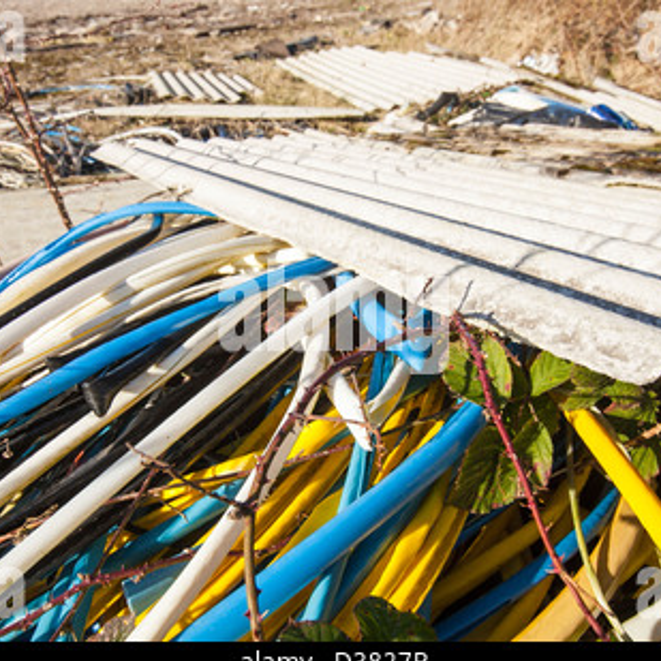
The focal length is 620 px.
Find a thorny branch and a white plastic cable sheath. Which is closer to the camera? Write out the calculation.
Thorny branch: pixel (520, 471), depth ≈ 53.9 cm
White plastic cable sheath: pixel (129, 467), depth ≈ 65.3 cm
Comparison: 53.9 < 65.3
Closer: thorny branch
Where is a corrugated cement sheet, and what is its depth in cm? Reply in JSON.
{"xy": [392, 75], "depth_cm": 379.9}
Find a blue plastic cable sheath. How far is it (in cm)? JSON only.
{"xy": [341, 531], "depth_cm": 57.1}
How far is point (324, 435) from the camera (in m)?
0.70
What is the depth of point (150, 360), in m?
0.75
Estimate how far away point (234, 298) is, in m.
0.82
